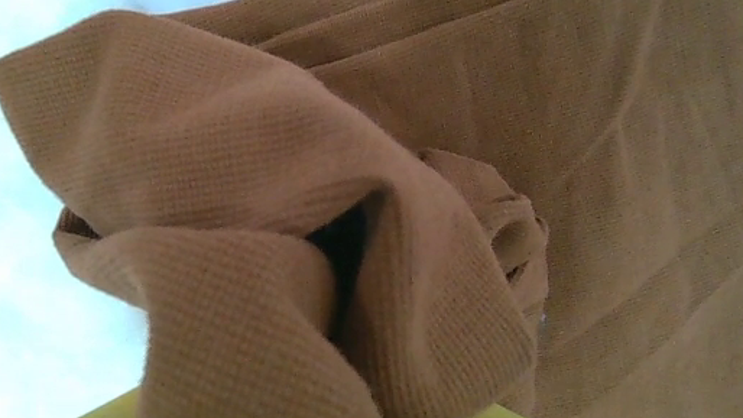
how far left or right do the fingers have to go to be in line with the brown cloth at (273, 162)
(in centimeters) Left by 0.4 cm.
My camera shows the brown cloth at (273, 162); should I move up or down in this frame to point straight at it? Up.
